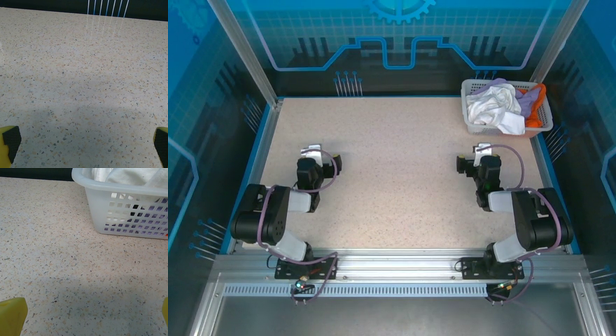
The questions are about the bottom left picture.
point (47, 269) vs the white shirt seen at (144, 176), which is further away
point (47, 269)
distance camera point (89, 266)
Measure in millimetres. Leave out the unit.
204
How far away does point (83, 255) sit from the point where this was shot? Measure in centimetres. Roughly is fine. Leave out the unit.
22
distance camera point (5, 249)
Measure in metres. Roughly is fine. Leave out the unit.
0.22
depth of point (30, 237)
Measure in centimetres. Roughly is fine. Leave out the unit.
24
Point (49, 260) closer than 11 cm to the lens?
No.
